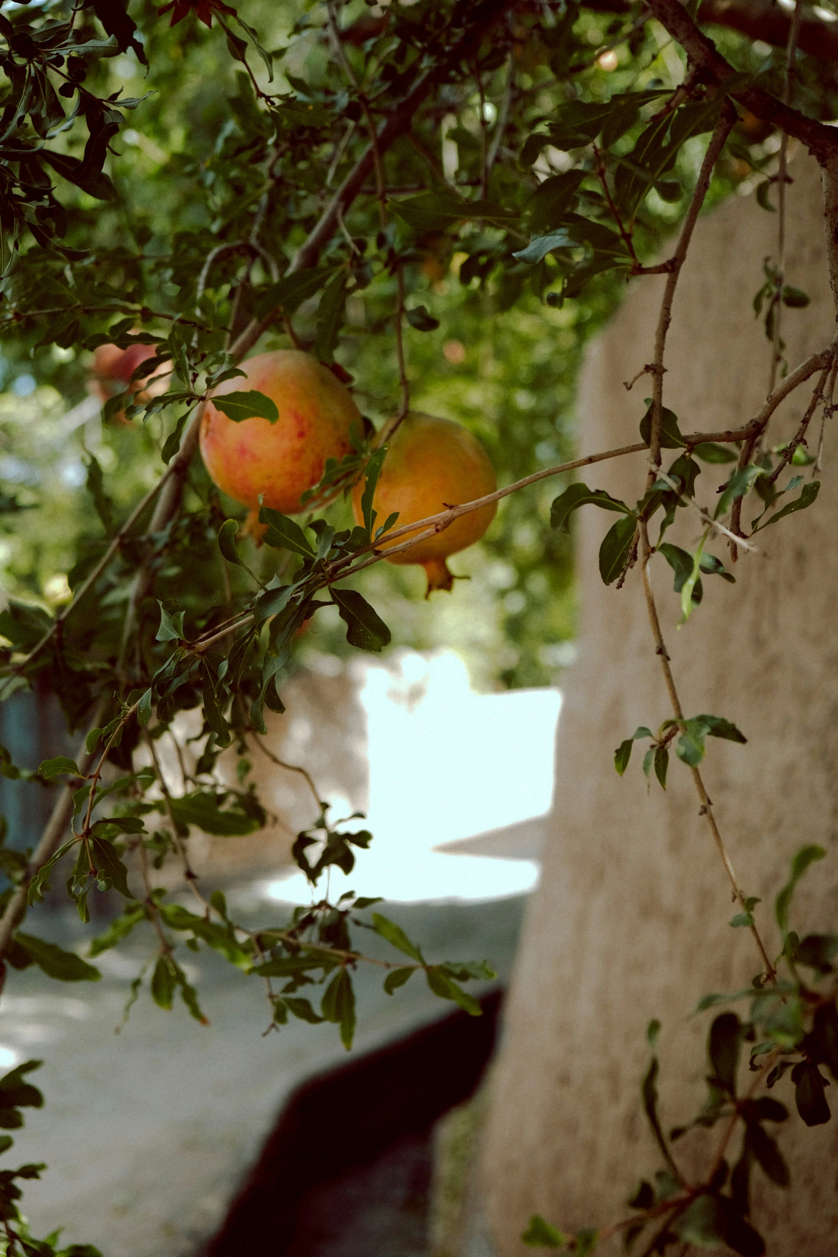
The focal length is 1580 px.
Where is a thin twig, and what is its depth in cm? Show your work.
Position in the image: (696, 772)
Opposite edges: (639, 523), (768, 979)
Size in the image = sqrt((768 - 639)**2 + (979 - 523)**2) = 474 px
Real size ~ 21.1 cm
Depth = focal length * real size / size in the image = 1580 * 21.1 / 474 = 70.3 cm
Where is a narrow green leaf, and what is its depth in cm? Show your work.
Position in the image: (371, 487)
Opposite edges: (368, 534), (382, 445)
Size in the image = sqrt((382 - 368)**2 + (534 - 445)**2) = 90 px
Real size ~ 4.2 cm
Depth = focal length * real size / size in the image = 1580 * 4.2 / 90 = 73.7 cm
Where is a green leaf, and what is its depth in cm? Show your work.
Position in the image: (446, 210)
Opposite edges: (393, 209), (518, 211)
Size in the image = sqrt((518 - 393)**2 + (211 - 209)**2) = 125 px
Real size ~ 6.4 cm
Depth = focal length * real size / size in the image = 1580 * 6.4 / 125 = 80.9 cm
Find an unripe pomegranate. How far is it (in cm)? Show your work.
Position in the image: (432, 488)
Opposite edges: (431, 415), (432, 590)
Size in the image = sqrt((432 - 431)**2 + (590 - 415)**2) = 175 px
Real size ~ 9.2 cm
Depth = focal length * real size / size in the image = 1580 * 9.2 / 175 = 83.1 cm
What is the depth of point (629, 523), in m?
0.72
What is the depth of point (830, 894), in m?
1.16
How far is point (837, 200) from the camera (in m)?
0.72
